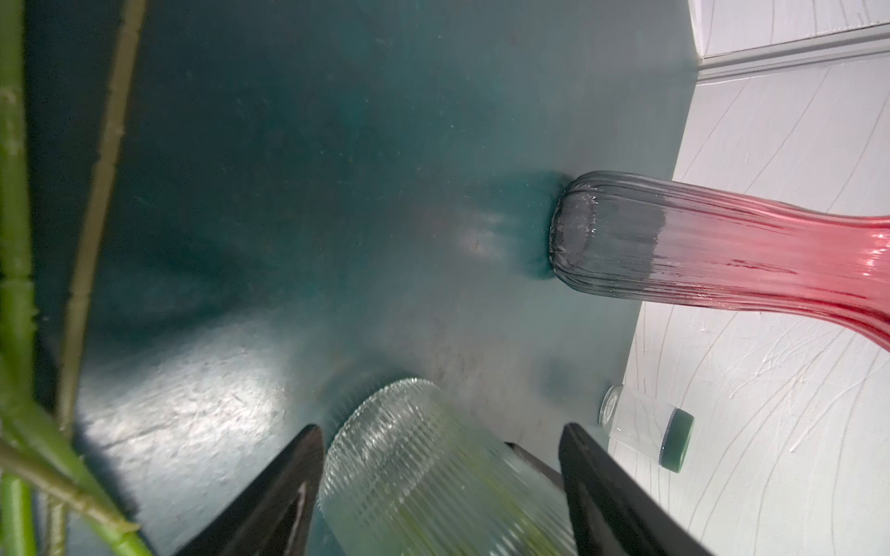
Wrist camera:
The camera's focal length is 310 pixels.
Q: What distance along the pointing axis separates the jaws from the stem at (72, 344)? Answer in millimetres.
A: 8
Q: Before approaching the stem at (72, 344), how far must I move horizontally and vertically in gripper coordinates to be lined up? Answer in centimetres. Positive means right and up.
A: (-10.5, 3.0)
